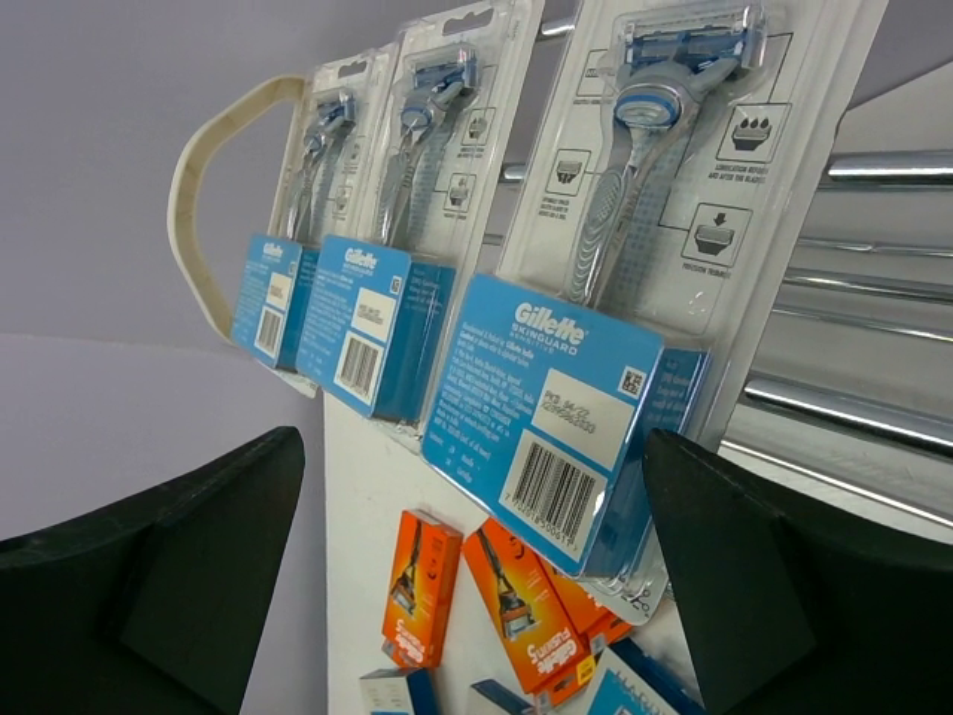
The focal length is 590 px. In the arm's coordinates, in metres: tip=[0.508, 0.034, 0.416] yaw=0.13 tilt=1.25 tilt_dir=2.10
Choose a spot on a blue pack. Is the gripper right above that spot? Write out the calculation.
Blue pack: pixel (554, 391)
Where the gripper would land: (549, 435)
Gap right in the picture ≈ 0.003 m
Gap up in the picture ≈ 0.013 m
Picture right, in the arm's axes = (cos(yaw), sin(yaw)) = (cos(0.13), sin(0.13)) = (0.992, 0.130)
Picture up, in the arm's axes = (-sin(yaw), cos(yaw)) = (-0.130, 0.992)
Move = gap right · picture right + gap up · picture up = 0.003 · (0.992, 0.130) + 0.013 · (-0.130, 0.992) = (0.001, 0.013) m
Target = tip + move = (0.508, 0.034) + (0.001, 0.013) = (0.509, 0.047) m
Distance to move = √(0.001² + 0.013²) = 0.013 m
Lined up (within 0.02 m)? 0.013 < 0.02, so yes
